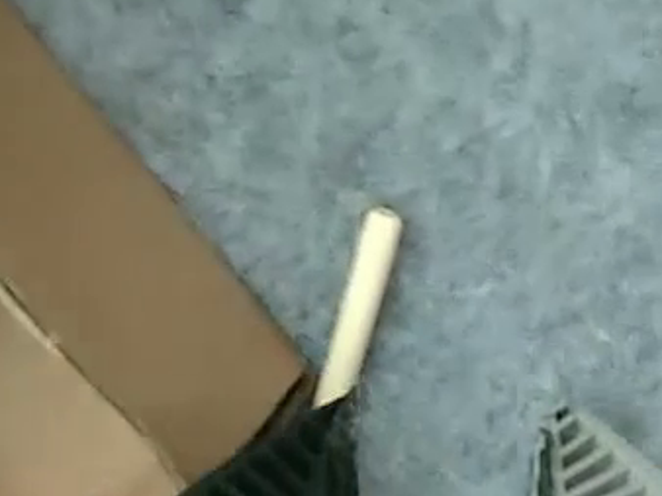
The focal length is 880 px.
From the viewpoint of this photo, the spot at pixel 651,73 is 12 cm away.
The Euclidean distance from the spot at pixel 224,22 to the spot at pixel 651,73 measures 7 cm.
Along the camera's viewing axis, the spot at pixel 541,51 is 13 cm out.
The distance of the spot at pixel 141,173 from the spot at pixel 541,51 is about 7 cm.
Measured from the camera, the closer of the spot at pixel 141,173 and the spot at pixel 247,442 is the spot at pixel 247,442.
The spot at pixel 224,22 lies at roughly 14 cm from the camera.
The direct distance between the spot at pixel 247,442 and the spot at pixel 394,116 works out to 5 cm.
